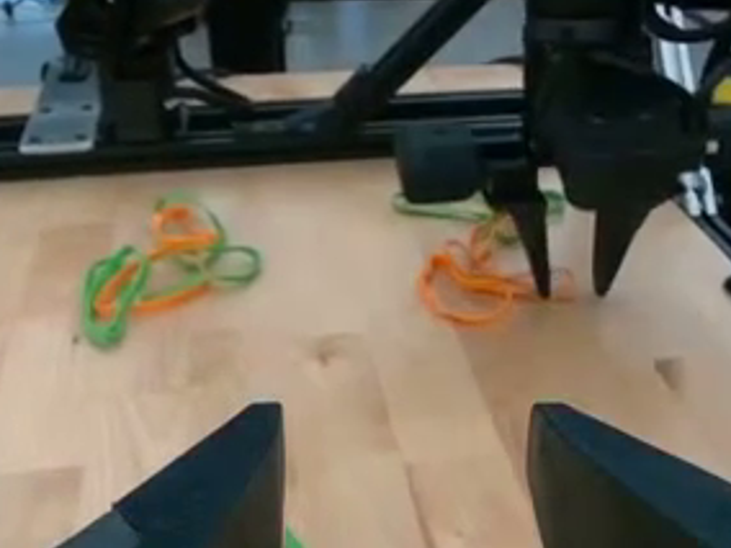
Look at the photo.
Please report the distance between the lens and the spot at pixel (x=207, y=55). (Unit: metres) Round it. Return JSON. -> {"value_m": 0.95}
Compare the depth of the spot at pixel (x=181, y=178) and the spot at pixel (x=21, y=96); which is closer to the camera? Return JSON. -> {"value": "spot at pixel (x=181, y=178)"}
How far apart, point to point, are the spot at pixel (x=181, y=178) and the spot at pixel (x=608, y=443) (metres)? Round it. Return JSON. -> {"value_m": 0.53}
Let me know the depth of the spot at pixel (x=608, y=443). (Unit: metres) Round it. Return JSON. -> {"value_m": 0.09}
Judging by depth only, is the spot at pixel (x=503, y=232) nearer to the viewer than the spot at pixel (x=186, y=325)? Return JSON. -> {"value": false}
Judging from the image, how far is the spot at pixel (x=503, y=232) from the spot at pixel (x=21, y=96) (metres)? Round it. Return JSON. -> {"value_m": 0.42}
